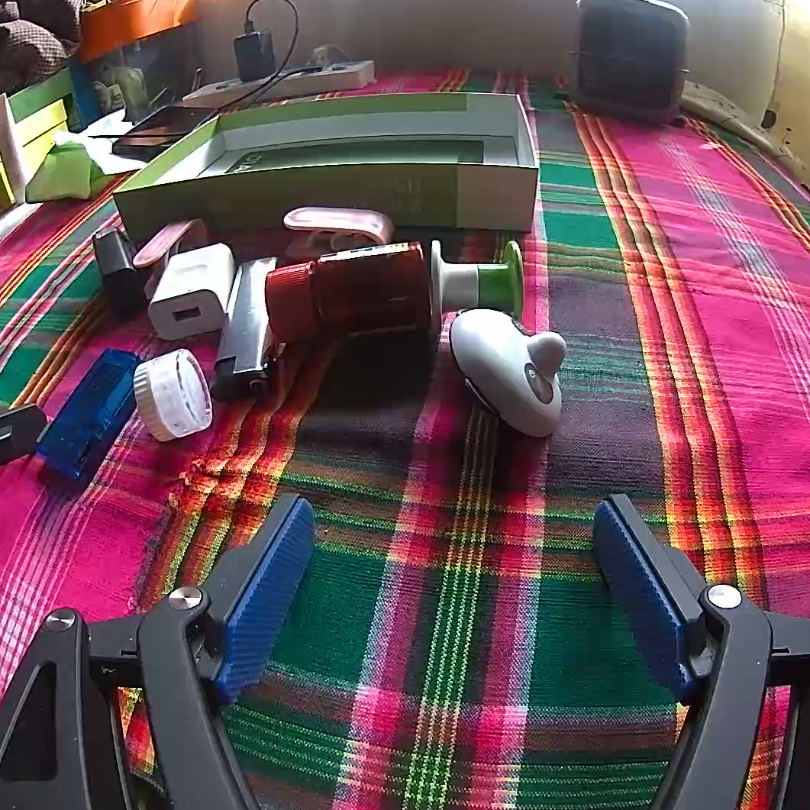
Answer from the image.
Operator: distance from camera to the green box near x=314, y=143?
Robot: 31.6 centimetres
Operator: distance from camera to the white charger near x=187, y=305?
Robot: 16.4 centimetres
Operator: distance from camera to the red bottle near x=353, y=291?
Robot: 15.1 centimetres
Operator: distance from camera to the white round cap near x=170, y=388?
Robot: 12.4 centimetres
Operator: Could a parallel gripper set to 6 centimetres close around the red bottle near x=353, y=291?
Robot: yes
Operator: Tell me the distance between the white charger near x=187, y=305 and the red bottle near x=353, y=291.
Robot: 7.3 centimetres
